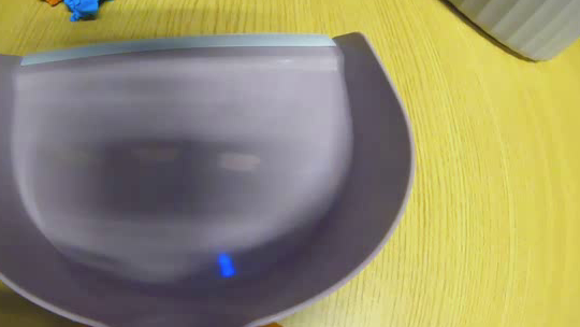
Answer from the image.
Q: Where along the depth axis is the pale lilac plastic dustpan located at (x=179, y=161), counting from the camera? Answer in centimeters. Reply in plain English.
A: The pale lilac plastic dustpan located at (x=179, y=161) sits 14.7 cm from the camera.
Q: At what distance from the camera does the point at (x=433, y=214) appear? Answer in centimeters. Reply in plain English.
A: The point at (x=433, y=214) sits 17.3 cm from the camera.
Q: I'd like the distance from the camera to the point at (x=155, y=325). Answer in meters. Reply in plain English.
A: From the lens, the point at (x=155, y=325) is about 0.104 m away.
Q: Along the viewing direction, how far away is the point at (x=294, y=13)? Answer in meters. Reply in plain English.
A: The point at (x=294, y=13) appears at a camera distance of 0.200 m.
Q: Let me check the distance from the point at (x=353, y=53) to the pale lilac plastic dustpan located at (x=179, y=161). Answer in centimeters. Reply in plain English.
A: The pale lilac plastic dustpan located at (x=179, y=161) lies at a distance from the point at (x=353, y=53) of about 10.8 cm.
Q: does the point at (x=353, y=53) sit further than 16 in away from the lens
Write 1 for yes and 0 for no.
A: 0
